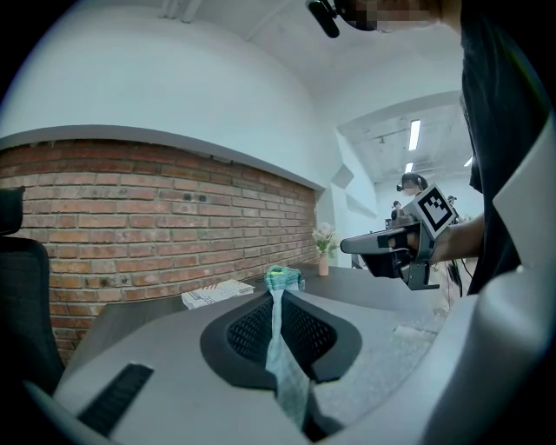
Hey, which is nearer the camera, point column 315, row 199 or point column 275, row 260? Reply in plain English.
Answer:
Comparing point column 315, row 199 and point column 275, row 260, the smaller distance from the camera belongs to point column 275, row 260.
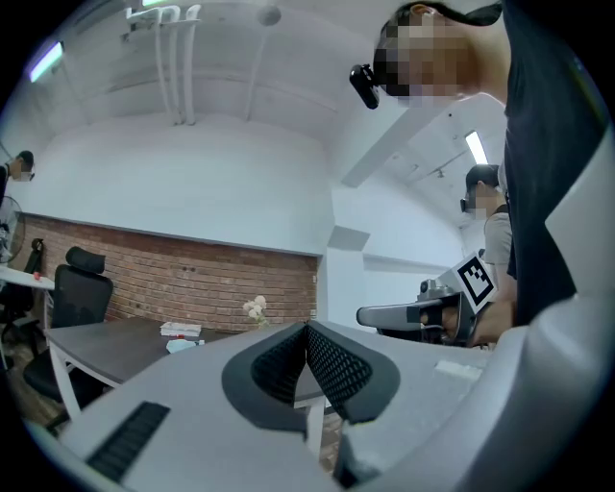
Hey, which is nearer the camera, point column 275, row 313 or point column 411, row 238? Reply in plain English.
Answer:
Comparing point column 275, row 313 and point column 411, row 238, the smaller distance from the camera belongs to point column 275, row 313.
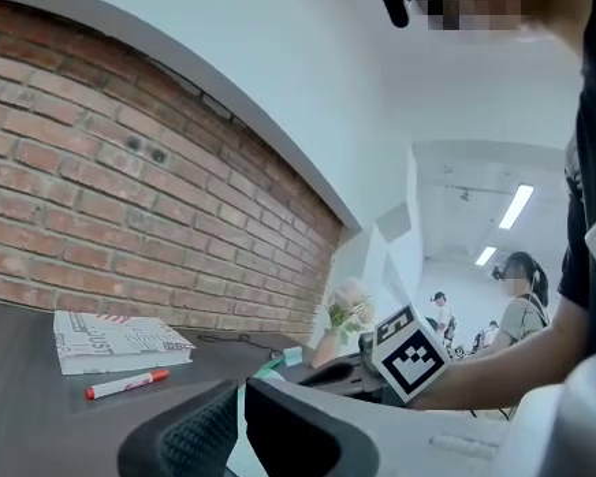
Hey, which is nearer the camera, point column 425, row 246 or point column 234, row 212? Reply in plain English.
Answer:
Comparing point column 425, row 246 and point column 234, row 212, the smaller distance from the camera belongs to point column 234, row 212.
